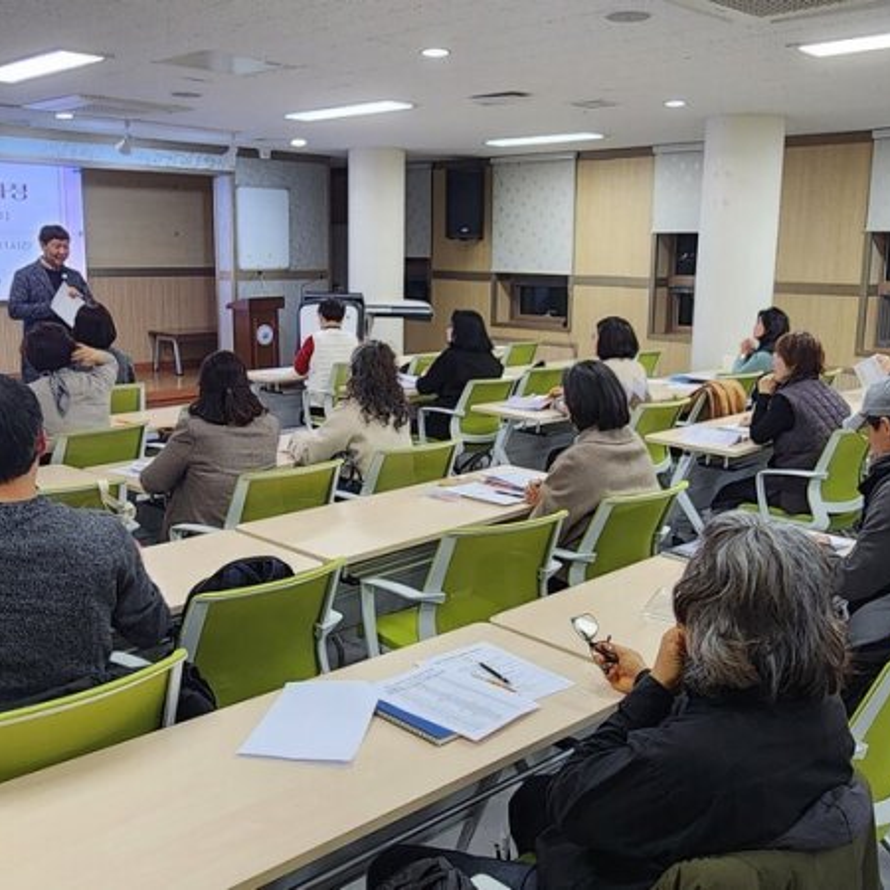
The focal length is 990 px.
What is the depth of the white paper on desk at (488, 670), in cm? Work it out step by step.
Endpoints: (420, 664), (570, 684)
True size ≈ 34.3 cm
Size in the image = √((570 - 420)² + (684 - 664)²) = 151 px
Distance = focal length × true size / size in the image = 990 × 34.3 / 151 = 224.9 cm
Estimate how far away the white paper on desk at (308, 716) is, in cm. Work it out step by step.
Endpoints: (238, 752), (378, 686)
True size ≈ 30.8 cm
Size in the image = √((378 - 238)² + (752 - 686)²) = 155 px
Distance = focal length × true size / size in the image = 990 × 30.8 / 155 = 196.7 cm
